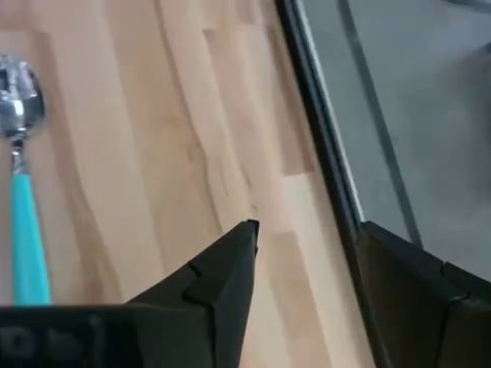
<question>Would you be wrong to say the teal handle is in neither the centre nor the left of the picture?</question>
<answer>yes</answer>
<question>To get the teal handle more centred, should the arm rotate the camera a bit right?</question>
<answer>no</answer>
